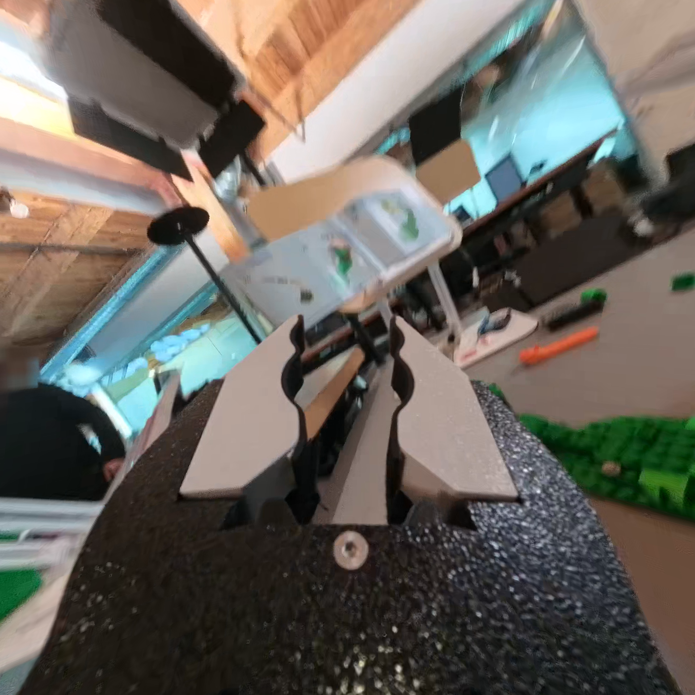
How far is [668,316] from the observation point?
0.26 metres

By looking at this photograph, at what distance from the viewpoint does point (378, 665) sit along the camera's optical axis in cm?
3.8

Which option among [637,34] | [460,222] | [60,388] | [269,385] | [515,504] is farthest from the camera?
[637,34]

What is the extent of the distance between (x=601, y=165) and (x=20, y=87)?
4.79m

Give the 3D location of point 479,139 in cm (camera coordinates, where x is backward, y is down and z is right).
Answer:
(-330.1, -235.0, 149.4)

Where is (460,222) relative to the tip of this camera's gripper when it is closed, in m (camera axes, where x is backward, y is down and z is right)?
(-2.338, -1.056, 0.963)

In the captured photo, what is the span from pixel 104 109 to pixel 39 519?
2.013 feet

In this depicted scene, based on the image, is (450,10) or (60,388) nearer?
(60,388)

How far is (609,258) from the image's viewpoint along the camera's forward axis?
47.4 centimetres

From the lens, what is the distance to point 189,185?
9.081ft

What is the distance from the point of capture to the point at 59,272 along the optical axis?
3.52 m

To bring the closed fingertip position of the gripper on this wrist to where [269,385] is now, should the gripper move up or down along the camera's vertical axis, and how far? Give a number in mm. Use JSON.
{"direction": "down", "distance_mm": 27}

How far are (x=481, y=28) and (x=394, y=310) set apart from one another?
3.33 metres

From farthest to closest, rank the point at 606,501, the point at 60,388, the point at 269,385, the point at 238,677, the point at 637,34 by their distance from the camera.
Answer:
the point at 637,34 > the point at 60,388 > the point at 606,501 > the point at 269,385 > the point at 238,677

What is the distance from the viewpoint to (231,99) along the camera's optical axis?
1.949 ft

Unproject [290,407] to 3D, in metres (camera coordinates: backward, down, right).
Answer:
(-0.082, 0.017, -0.016)

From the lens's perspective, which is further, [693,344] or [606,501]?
[693,344]

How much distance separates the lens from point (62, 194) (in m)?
1.78

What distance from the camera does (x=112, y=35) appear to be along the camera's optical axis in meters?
0.41

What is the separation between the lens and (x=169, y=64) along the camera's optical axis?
0.48 metres

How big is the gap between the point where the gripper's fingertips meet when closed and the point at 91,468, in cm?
112.0

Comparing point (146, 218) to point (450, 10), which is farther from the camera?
point (146, 218)

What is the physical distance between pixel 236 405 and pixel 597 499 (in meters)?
0.19

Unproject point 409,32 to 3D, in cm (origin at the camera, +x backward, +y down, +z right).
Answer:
(-310.6, -336.1, 65.8)

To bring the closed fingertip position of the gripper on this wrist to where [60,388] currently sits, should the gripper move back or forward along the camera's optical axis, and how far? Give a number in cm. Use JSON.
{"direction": "forward", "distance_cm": 78.0}

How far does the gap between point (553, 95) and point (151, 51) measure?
165.56 inches

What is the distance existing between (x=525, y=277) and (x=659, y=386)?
40.7cm
